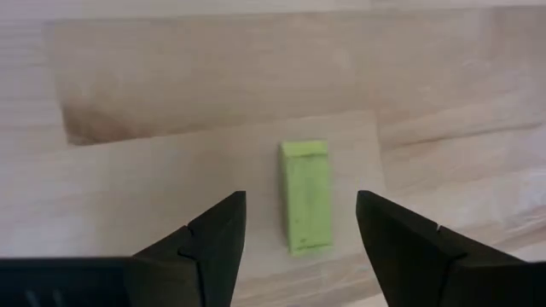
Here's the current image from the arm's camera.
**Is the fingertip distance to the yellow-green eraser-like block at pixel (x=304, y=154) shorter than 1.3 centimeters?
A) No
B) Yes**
A

